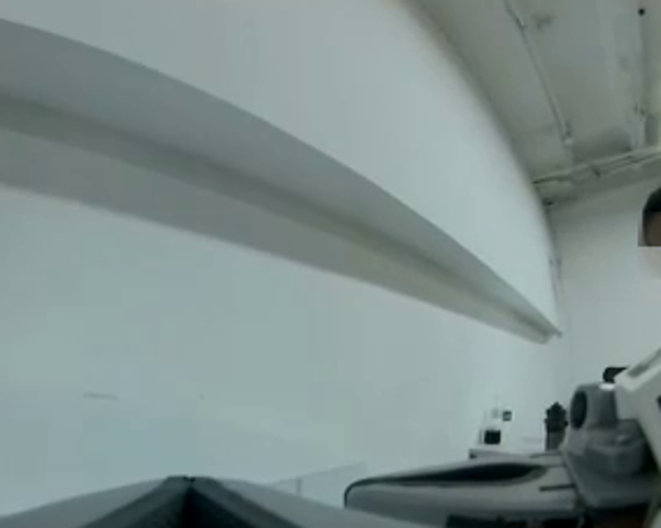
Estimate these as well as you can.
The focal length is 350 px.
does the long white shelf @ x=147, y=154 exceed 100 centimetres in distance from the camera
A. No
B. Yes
A
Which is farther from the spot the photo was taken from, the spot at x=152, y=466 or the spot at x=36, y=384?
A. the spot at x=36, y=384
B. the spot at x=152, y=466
B
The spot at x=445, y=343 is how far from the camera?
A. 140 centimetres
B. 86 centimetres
A
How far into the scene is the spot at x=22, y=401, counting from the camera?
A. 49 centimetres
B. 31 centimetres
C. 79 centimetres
B
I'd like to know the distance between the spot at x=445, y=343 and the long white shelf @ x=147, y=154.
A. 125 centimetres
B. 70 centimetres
A
